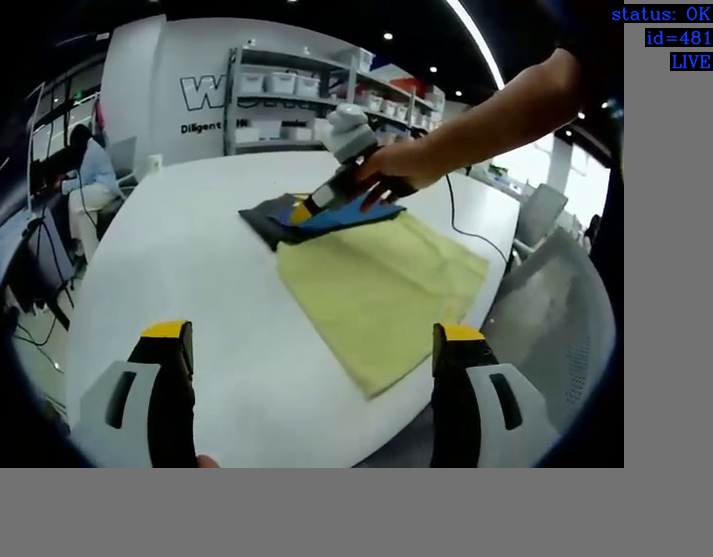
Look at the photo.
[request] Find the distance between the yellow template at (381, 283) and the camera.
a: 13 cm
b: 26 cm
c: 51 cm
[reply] b
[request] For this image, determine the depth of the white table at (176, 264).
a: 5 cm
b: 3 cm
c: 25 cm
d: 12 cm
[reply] c
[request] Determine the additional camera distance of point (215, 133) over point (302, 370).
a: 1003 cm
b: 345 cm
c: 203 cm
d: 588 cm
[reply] c
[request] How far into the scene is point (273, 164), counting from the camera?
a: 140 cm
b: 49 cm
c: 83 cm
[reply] c
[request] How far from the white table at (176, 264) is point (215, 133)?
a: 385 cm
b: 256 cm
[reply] b
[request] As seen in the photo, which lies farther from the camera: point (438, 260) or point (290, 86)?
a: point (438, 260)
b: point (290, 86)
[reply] b
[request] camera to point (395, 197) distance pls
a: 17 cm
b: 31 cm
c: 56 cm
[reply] b
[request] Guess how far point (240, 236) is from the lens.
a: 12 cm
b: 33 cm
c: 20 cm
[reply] b
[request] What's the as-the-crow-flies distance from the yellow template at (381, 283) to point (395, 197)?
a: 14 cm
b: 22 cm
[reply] a
